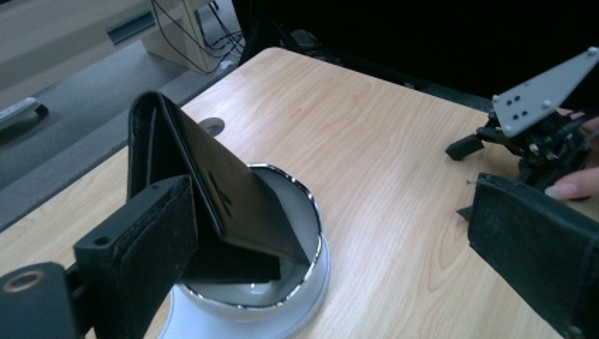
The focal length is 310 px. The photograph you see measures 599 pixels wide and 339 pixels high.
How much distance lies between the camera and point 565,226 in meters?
0.063

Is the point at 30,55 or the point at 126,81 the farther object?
the point at 126,81

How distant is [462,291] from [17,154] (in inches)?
76.11

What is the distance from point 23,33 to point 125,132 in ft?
1.829

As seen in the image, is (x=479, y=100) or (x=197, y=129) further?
(x=479, y=100)

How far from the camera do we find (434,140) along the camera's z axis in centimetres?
43.0

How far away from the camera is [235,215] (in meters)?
0.170

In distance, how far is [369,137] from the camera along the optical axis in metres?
0.443

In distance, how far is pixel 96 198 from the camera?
0.415 meters

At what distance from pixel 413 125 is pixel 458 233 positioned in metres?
0.179

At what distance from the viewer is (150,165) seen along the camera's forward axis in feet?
0.506

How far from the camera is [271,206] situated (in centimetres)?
27.4

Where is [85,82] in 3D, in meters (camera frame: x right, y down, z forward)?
(-1.284, -0.522, 1.822)

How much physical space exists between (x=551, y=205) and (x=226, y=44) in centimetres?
207.1

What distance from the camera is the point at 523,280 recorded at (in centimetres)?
7.5

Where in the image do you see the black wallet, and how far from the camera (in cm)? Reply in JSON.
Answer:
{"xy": [214, 191], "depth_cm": 16.0}

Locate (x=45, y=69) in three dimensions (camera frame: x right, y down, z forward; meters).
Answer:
(-0.933, -0.367, 1.118)
